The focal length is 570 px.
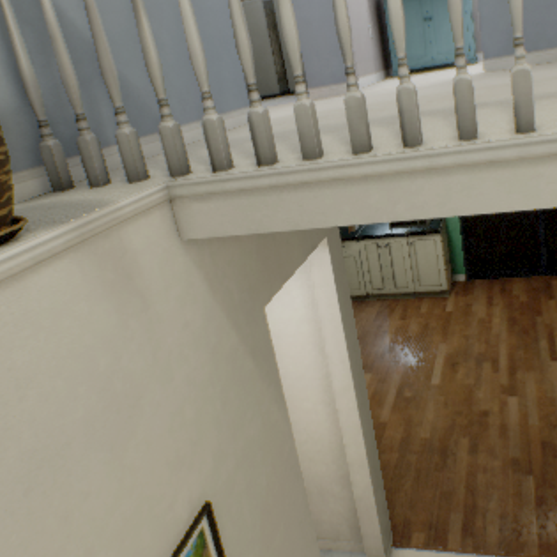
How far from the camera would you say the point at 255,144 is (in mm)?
1448

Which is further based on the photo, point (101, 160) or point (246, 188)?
point (101, 160)

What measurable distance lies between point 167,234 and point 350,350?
172cm

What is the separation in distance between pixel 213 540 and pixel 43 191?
113 cm

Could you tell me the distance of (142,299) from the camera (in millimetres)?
1452

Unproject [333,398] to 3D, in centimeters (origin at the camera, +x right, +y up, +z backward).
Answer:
(33, -67, -325)

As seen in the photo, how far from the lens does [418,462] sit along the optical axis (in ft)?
13.9

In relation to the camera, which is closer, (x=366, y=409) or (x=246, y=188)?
(x=246, y=188)

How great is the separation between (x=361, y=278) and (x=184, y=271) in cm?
553

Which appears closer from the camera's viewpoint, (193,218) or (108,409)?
(108,409)

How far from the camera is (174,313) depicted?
157 centimetres

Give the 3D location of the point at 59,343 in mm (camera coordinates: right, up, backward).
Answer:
(-433, -126, -1208)

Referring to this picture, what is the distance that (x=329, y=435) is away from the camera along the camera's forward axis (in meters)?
3.36

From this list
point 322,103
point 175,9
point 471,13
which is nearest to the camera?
point 175,9

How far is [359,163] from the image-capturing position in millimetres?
1329

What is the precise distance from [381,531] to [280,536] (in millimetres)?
1518

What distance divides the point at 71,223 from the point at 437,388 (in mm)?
4386

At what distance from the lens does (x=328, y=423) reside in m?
3.33

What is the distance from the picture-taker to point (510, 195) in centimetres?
124

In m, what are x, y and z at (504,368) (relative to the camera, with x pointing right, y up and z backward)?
(2.10, -0.82, -5.08)

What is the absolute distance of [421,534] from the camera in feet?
11.9

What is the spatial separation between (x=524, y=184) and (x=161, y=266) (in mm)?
930

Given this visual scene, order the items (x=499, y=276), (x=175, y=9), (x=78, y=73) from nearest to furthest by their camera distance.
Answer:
(x=78, y=73), (x=175, y=9), (x=499, y=276)
